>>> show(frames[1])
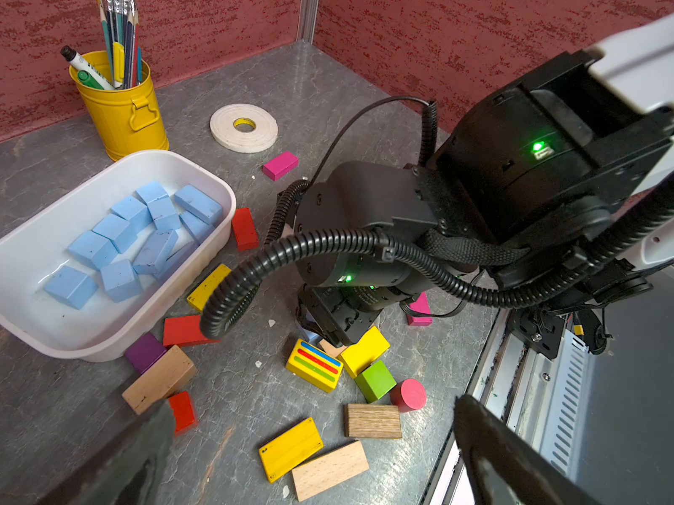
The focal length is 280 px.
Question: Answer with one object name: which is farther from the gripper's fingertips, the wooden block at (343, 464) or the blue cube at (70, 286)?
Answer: The blue cube

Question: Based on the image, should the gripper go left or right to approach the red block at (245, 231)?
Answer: Left

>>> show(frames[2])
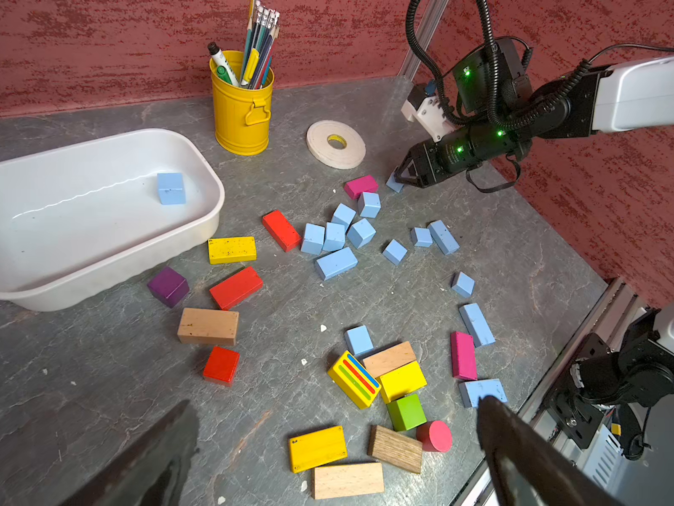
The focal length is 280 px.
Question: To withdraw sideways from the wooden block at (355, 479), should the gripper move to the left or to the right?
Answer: Left

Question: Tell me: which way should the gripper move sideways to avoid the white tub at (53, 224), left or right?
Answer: Right

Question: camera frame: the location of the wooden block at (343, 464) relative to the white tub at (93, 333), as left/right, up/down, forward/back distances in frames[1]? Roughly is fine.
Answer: Right 27 cm, then down 11 cm, then back 3 cm

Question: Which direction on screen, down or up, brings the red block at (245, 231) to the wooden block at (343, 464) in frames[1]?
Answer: Down

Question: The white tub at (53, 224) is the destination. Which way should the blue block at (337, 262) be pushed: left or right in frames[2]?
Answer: Left

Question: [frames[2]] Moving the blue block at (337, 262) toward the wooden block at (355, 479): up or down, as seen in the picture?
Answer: Down

